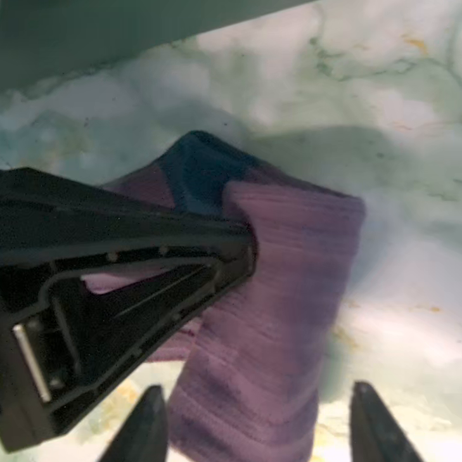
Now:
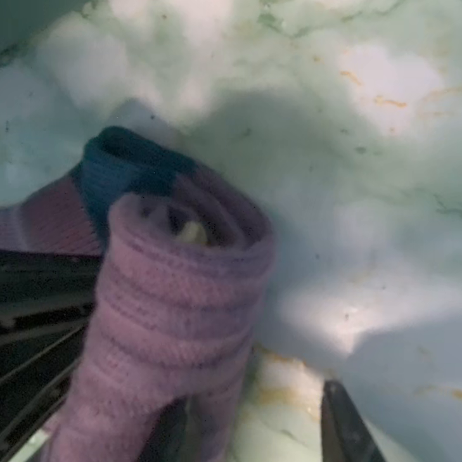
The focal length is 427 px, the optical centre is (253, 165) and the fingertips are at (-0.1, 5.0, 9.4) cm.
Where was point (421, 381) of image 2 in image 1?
[411, 303]
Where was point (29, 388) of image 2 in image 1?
[159, 310]
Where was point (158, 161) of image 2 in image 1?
[234, 156]
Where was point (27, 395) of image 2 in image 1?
[157, 316]
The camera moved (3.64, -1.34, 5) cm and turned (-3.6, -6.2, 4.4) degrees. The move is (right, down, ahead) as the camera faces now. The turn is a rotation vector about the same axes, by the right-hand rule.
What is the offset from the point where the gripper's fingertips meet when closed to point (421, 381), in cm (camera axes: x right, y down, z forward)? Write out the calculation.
In image 1: (411, 303)
Lens distortion: small
With the camera's turn undone = (411, 303) rotated by (3.6, 6.2, -4.4) degrees = (472, 265)
Disparity in y = 265 − 381 = -116 px
Pixels from centre = 265 − 165 = 100 px
Depth = (focal length × move down − pixels from centre × move ahead) / disparity = (427 × (-1.34) − 100 × 5) / (-116) = (-572.18 − 500) / (-116) = -1072.18 / (-116) = 9.2 cm
Right of the camera ≈ 3.6 cm
Down from the camera ≈ 4.4 cm
From the fingertips = (right, down, depth) − fingertips = (3.6, 4.4, 9.2) − (-0.1, 5.0, 9.4) = (3.7, -0.6, -0.2) cm
Would the fingertips close on that exact spot? maybe
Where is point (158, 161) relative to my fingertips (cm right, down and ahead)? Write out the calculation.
In image 1: (234, 156)
Lens distortion: small
With the camera's turn undone = (234, 156) rotated by (3.6, 6.2, -4.4) degrees = (279, 129)
Disparity in x = 279 − 158 = 121 px
Pixels from centre = 279 − 253 = 26 px
Depth = (focal length × move right − pixels from centre × move ahead) / disparity = (427 × 3.64 − 26 × 5) / 121 = (1554.28 − 130) / 121 = 1424.28 / 121 = 11.8 cm
Right of the camera = (x − centre x) × depth / focal length = (158 − 253) × 11.8 / 427 = -2.6 cm
Down from the camera = (y − centre y) × depth / focal length = (161 − 165) × 11.8 / 427 = -0.1 cm
From the fingertips = (right, down, depth) − fingertips = (-2.6, -0.1, 11.8) − (-0.1, 5.0, 9.4) = (-2.5, -5.1, 2.4) cm
Would the fingertips close on that exact spot? no
